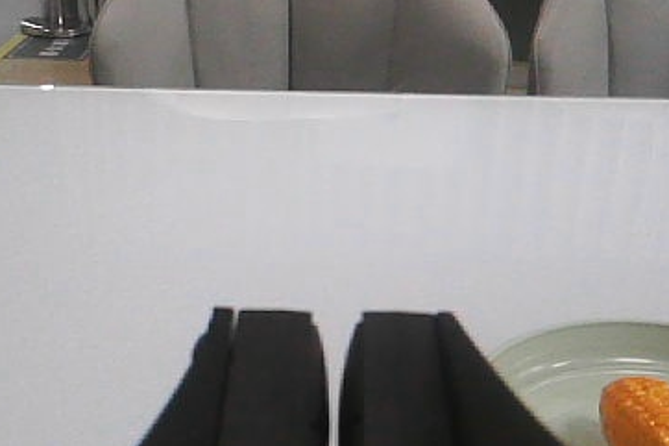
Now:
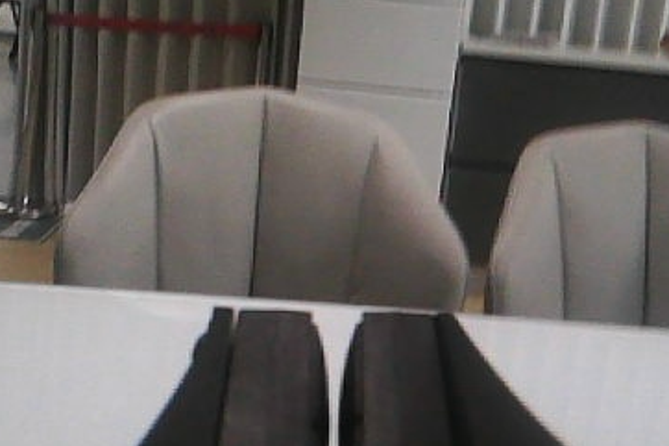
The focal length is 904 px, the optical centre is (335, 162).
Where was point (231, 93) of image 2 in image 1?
out of view
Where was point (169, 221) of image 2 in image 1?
[201, 21]
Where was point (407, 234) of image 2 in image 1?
[445, 22]
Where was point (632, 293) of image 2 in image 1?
out of view
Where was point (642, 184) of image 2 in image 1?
out of view
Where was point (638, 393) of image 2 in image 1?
out of view
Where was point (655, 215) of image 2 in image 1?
out of view
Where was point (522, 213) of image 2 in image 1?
out of view
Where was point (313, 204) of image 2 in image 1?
out of view
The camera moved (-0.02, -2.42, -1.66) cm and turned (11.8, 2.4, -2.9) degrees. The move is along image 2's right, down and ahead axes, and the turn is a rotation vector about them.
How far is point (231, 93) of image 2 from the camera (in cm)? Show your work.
In image 1: out of view, so can't triangulate
Depth: about 118.9 cm
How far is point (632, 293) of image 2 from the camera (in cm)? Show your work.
In image 1: out of view, so can't triangulate
Depth: about 121.1 cm
